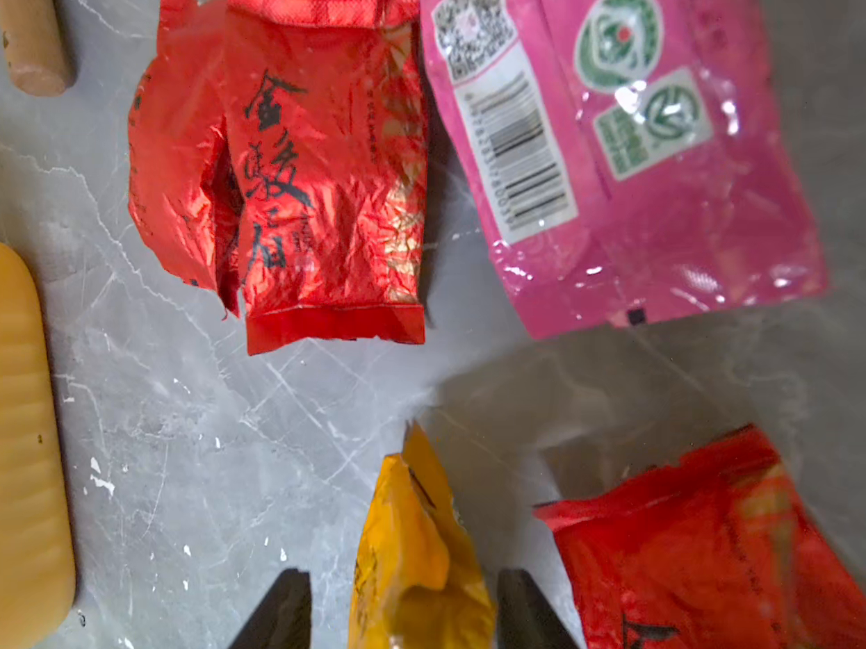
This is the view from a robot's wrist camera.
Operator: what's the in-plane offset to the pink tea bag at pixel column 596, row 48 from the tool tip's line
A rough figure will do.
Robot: 3 centimeters right; 9 centimeters up
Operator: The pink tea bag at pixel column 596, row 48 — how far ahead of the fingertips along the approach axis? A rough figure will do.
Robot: Around 3 centimeters
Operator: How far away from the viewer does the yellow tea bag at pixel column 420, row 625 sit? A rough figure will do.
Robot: Around 9 centimeters
